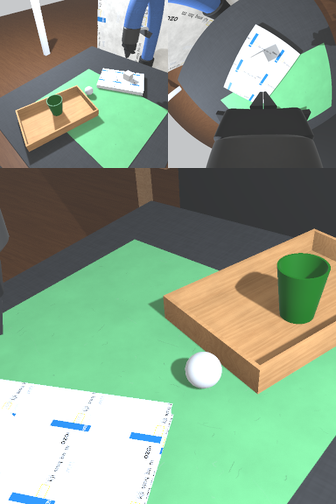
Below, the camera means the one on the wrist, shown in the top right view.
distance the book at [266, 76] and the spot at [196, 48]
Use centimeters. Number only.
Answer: 29.9
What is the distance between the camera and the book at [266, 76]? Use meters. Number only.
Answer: 0.247
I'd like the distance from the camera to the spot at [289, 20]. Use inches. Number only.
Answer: 6.9
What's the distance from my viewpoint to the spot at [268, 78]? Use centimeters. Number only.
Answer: 24.8
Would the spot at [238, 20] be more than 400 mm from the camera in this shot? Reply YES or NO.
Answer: NO.
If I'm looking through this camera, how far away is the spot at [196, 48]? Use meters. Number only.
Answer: 0.248
